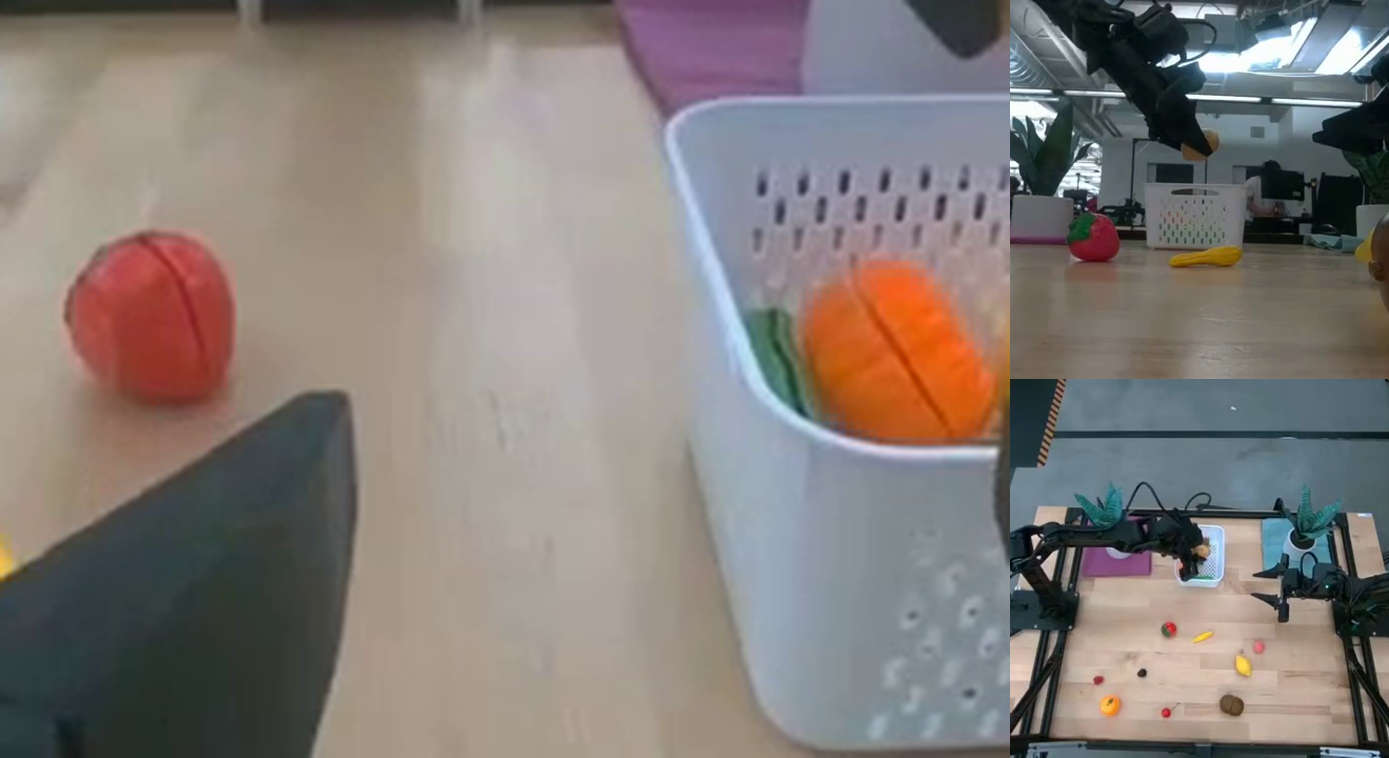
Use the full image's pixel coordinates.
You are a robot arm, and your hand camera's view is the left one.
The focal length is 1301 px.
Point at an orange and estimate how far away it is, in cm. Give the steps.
Location: (904, 350)
Endpoints: (823, 403), (960, 325)
Apparent span = sqrt((960 - 823)**2 + (403 - 325)**2) = 158 px
Actual span ~ 3.9 cm
Depth = focal length * actual span / apparent span = 1301 * 3.9 / 158 = 32.1 cm
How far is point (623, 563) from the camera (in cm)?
32.0
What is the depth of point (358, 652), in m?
0.294
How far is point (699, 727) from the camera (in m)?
0.277
